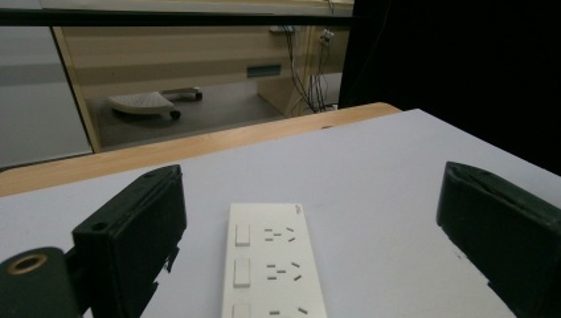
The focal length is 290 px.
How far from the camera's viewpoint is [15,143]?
1.20m

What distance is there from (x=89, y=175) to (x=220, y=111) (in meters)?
1.63

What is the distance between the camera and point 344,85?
1618 mm

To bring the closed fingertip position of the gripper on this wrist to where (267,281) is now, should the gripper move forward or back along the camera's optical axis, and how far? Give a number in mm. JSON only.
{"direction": "forward", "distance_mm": 141}

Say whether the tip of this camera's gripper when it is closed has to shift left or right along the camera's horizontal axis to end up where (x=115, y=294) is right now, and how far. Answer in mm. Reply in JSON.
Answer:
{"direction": "left", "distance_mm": 45}

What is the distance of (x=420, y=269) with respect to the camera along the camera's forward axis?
30.8cm

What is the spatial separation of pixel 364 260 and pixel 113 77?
1.36 meters

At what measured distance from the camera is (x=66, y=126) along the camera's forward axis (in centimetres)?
126.0

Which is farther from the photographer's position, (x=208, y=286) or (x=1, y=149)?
(x=1, y=149)

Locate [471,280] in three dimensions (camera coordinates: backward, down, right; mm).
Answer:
(-303, 129, 203)

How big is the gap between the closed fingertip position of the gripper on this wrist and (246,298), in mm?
170

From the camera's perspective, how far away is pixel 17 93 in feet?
3.65

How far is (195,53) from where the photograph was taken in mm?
1386

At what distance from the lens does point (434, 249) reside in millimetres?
333

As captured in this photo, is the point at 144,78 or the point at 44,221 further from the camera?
the point at 144,78

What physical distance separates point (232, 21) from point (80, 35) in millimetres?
616

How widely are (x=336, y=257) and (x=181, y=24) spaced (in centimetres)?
98.8

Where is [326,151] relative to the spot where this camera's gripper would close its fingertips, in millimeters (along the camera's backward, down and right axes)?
(-377, -20, 68)

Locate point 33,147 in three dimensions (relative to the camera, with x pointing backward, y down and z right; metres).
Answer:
(-1.241, -0.050, -1.077)

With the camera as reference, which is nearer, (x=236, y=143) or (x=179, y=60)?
(x=236, y=143)

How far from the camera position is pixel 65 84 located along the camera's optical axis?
1173 mm

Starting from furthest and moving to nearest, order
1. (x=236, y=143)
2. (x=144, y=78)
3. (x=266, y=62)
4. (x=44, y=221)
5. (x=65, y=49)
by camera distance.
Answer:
(x=266, y=62), (x=144, y=78), (x=65, y=49), (x=236, y=143), (x=44, y=221)

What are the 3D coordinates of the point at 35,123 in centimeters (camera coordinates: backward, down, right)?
(-119.4, -14.8, -103.1)

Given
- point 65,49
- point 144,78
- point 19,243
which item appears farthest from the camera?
point 144,78

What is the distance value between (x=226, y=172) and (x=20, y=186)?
0.28 metres

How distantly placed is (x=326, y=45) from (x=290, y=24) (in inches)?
22.37

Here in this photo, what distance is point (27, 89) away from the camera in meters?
1.12
